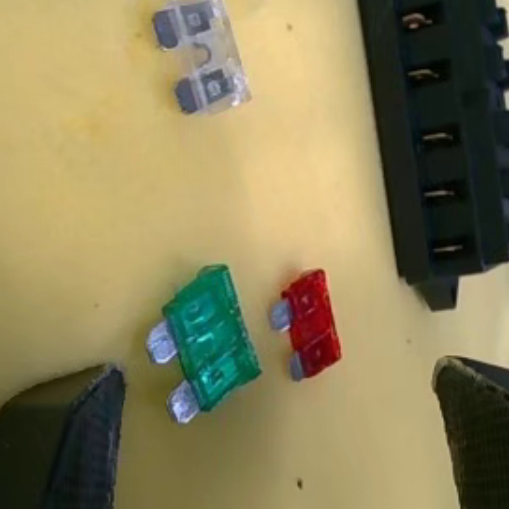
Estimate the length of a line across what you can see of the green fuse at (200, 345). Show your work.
Physical span ≈ 1.7 cm
Edges: (180, 290), (220, 401)
Span in pixels = √((220 − 180)² + (401 − 290)²) = 118 px
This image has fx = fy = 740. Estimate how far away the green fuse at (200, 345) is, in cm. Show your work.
Distance from the camera = focal length × physical span / span in pixels = 740 × 1.7 / 118 = 10.7 cm
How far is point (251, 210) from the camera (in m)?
0.130
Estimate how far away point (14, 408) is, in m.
0.074
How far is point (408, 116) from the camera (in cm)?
19.2
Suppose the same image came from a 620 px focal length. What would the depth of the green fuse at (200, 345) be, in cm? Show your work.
Distance from the camera = focal length × physical span / span in pixels = 620 × 1.7 / 118 = 8.9 cm
